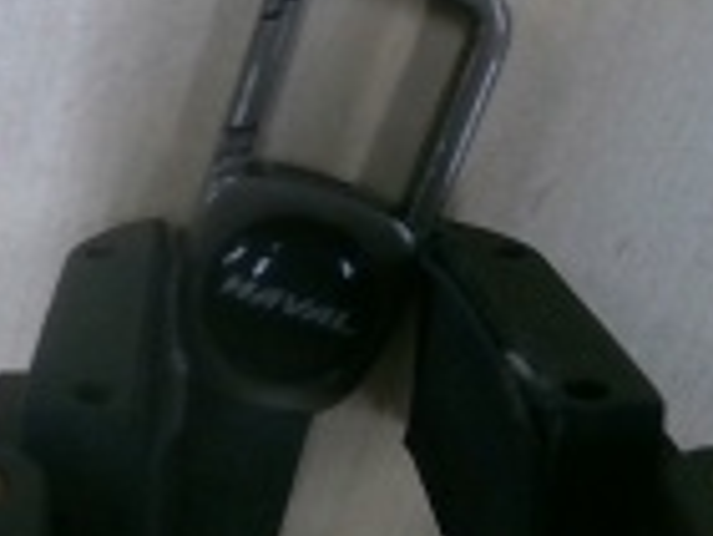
### Kindly provide the distance between the black key fob @ (x=285, y=321) and the grey carabiner clip @ (x=371, y=68).
The Euclidean distance from the black key fob @ (x=285, y=321) to the grey carabiner clip @ (x=371, y=68) measures 2.8cm.

### Is the grey carabiner clip @ (x=371, y=68) less than 20cm from the camera? True or false?
True.

### depth of the surface at (x=98, y=351)
From the viewpoint of this photo, the surface at (x=98, y=351) is 7.4cm away.

### The black key fob @ (x=285, y=321) or the surface at (x=17, y=487): which one is nearer the camera?
Of the black key fob @ (x=285, y=321) and the surface at (x=17, y=487), nearest the camera position is the surface at (x=17, y=487).

